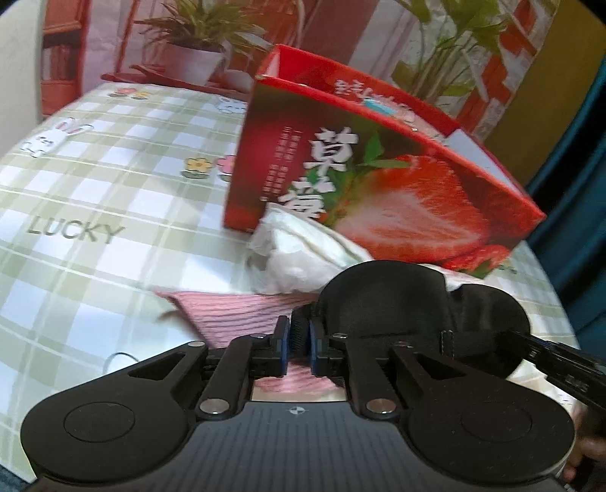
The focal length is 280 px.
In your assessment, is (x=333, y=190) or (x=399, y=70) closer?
(x=333, y=190)

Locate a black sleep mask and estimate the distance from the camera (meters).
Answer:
(409, 302), 0.183 meters

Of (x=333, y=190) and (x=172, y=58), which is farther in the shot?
(x=172, y=58)

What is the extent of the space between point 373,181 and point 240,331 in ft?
0.459

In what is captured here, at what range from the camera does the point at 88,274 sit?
6.36 inches

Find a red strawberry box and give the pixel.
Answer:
(398, 181)

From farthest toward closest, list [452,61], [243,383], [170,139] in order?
[452,61] → [170,139] → [243,383]

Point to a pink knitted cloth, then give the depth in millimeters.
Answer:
[242,314], 175 millimeters

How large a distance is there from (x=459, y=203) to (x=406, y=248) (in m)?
0.067

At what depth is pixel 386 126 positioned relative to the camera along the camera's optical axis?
16.6 cm

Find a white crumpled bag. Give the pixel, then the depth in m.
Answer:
[303, 257], 0.170 m

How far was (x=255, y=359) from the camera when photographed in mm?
92

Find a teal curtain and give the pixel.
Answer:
[575, 189]

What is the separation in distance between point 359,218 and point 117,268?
0.192 m

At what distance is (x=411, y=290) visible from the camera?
0.188 metres

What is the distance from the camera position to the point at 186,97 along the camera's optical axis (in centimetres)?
40.2

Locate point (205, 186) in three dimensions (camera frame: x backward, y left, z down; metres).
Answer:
(-0.262, 0.091, -0.067)

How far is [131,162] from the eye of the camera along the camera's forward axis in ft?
0.823

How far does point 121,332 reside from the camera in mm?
148

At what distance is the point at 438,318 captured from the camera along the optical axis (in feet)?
0.602

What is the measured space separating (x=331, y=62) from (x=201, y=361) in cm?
38.0

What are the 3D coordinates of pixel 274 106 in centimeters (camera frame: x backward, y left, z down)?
(-15.8, 1.5, -9.2)
